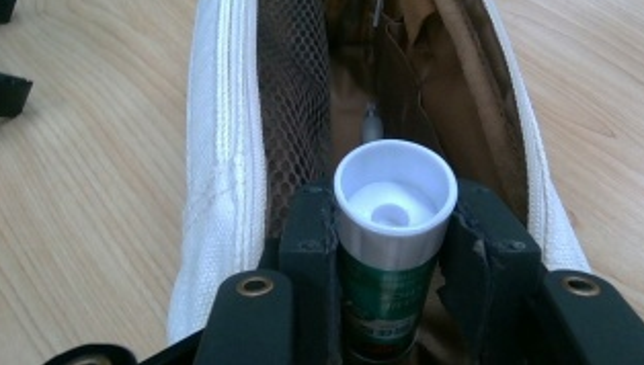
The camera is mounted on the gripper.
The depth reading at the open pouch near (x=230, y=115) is 11.7 cm.
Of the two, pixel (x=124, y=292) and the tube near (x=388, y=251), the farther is pixel (x=124, y=292).
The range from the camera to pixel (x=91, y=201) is 22.8 cm.
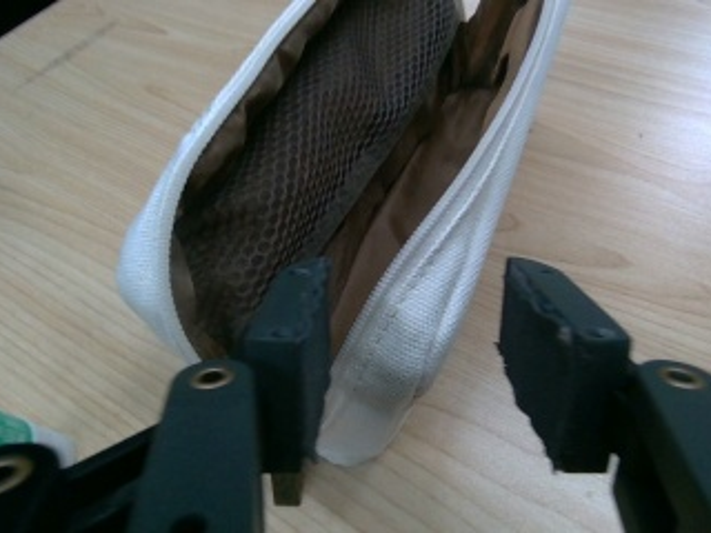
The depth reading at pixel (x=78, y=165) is 29.2 cm.
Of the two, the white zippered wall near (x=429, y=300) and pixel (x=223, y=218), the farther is pixel (x=223, y=218).
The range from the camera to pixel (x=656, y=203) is 22.1 cm.
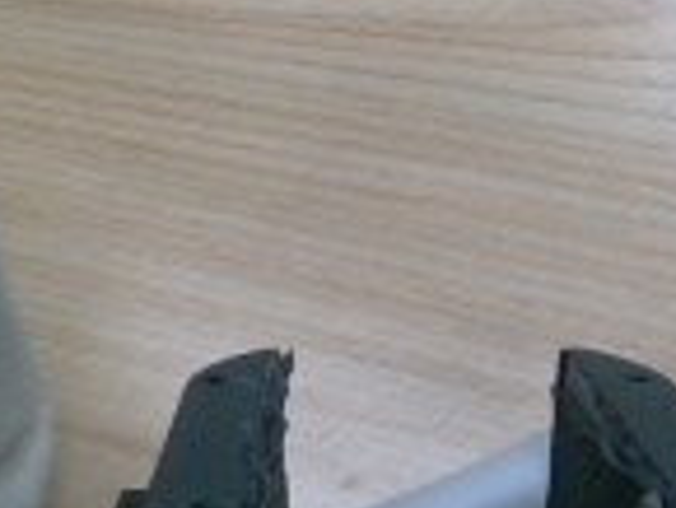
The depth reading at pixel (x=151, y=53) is 17.3 cm.
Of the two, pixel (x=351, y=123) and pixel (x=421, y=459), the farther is pixel (x=351, y=123).
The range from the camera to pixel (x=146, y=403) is 13.9 cm.
